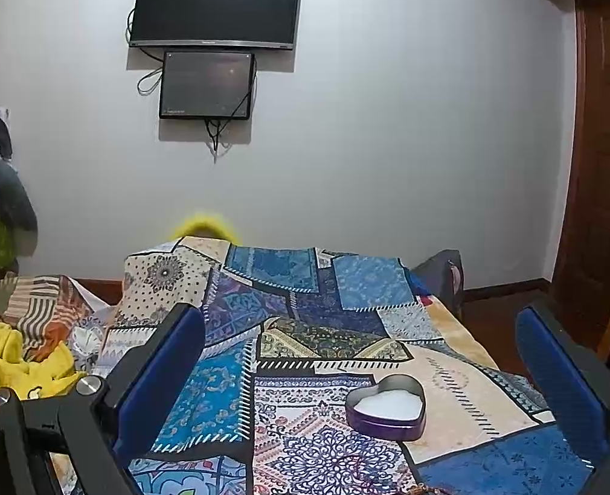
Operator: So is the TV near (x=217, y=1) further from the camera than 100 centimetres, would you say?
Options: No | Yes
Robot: Yes
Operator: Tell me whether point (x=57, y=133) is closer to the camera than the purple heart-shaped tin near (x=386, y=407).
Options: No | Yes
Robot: No
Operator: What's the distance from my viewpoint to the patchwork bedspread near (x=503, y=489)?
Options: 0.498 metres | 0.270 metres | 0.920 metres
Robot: 0.270 metres
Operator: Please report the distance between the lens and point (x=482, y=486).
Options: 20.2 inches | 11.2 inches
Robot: 11.2 inches
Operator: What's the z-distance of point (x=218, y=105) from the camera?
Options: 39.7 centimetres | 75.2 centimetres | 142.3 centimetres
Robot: 142.3 centimetres
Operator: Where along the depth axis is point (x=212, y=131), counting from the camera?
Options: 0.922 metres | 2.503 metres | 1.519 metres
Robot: 1.519 metres
